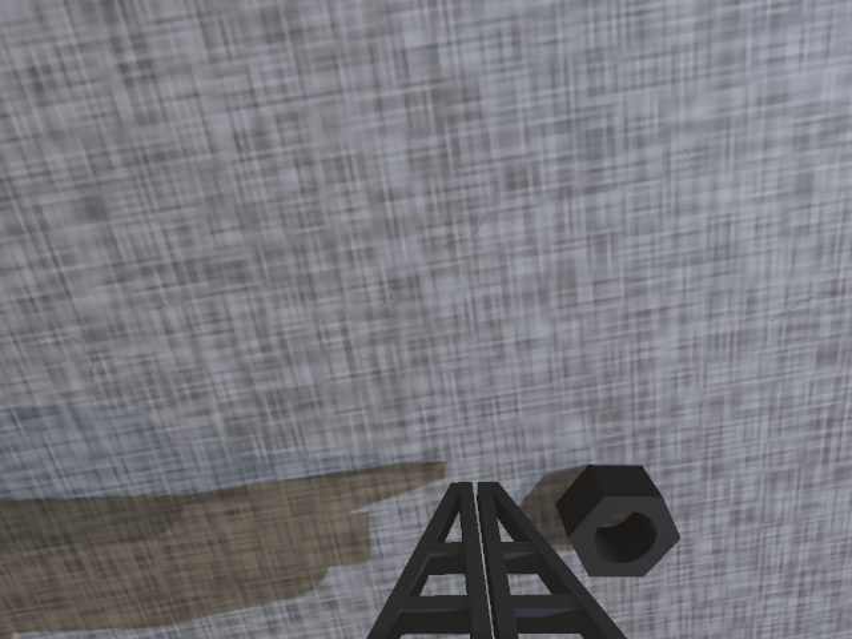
Input: Distance from the jaw tips to the nut along the approach axis? (in cm)
Output: 0.7 cm
Input: right shift needed to reach the nut? Reply YES or NO.
Output: YES
Input: Right or left: which way to slide the gripper toward point [328, 539]?
Output: left
Input: Is point [501, 181] within 3.7 cm of the gripper's line of approach? Reply YES or NO.
Output: NO
